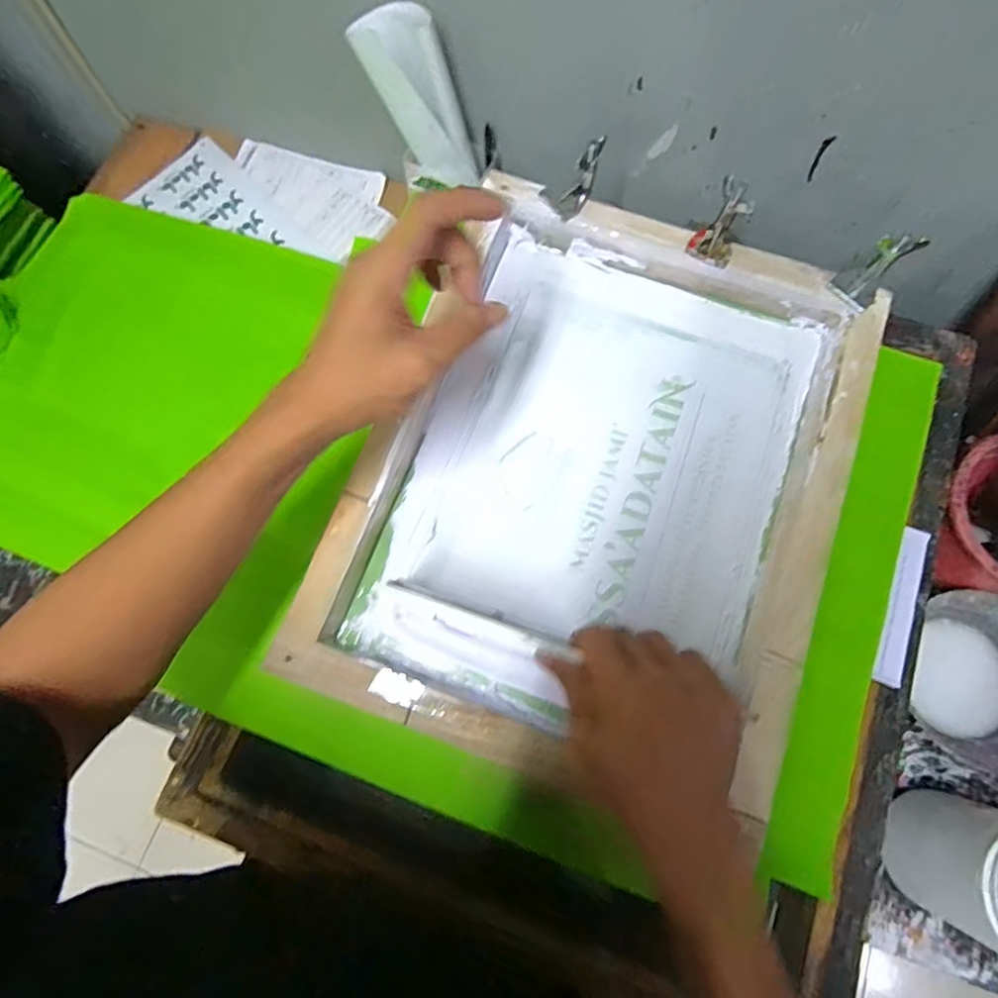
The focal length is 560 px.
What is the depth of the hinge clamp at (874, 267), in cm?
45.1
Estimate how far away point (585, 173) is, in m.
0.461
